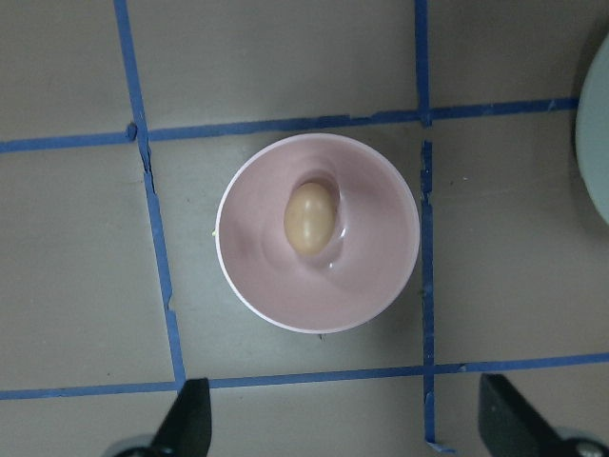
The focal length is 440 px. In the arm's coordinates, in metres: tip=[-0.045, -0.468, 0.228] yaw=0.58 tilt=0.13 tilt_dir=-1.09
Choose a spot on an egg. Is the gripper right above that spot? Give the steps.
Egg: pixel (309, 218)
Going straight down, the gripper lands at: (325, 243)
Error right in the image: about -0.012 m
Error up in the image: about 0.020 m
Image right, in the arm's axes = (cos(yaw), sin(yaw)) = (cos(0.58), sin(0.58)) = (0.836, 0.548)
Image up, in the arm's axes = (-sin(yaw), cos(yaw)) = (-0.548, 0.836)
Move = error right * image right + error up * image up = -0.012 * (0.836, 0.548) + 0.020 * (-0.548, 0.836) = (-0.021, 0.010) m
Goal = tip + move = (-0.045, -0.468) + (-0.021, 0.010) = (-0.066, -0.458) m
Distance to move = sqrt((-0.021)^2 + 0.010^2) = 0.023 m
Lined up (within 0.02 m)? 0.023 >= 0.02, so no
